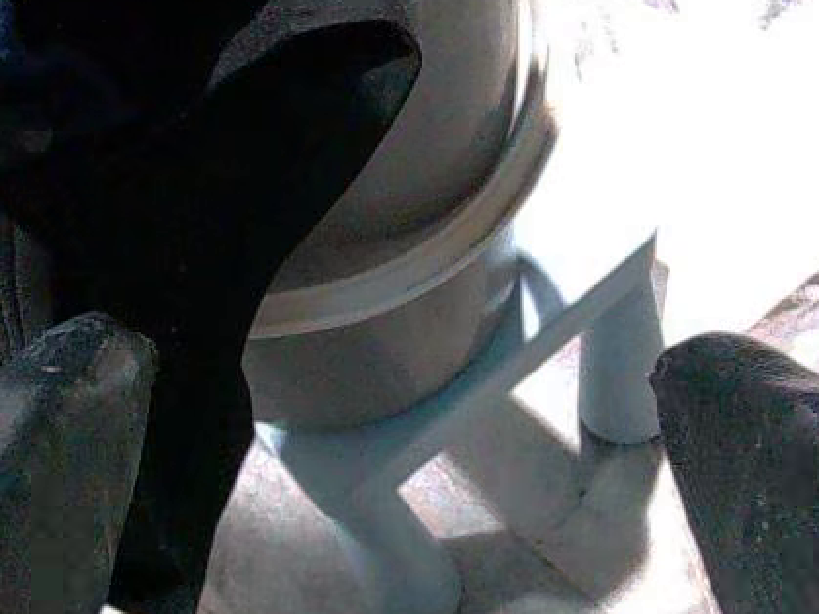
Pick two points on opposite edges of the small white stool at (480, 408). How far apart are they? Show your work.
Physical size ~ 28.6 cm
Edge pixels: (342, 542), (654, 240)
Size in pixels = sqrt((654 - 342)**2 + (542 - 240)**2) = 434 px
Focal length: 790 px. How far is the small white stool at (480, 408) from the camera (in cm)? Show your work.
Distance from the camera = focal length * physical size / size in pixels = 790 * 28.6 / 434 = 52.1 cm
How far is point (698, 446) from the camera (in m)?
0.092
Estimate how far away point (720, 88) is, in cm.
84.4
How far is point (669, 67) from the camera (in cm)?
87.6
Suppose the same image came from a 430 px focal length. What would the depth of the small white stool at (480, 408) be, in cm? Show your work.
Distance from the camera = focal length * physical size / size in pixels = 430 * 28.6 / 434 = 28.3 cm
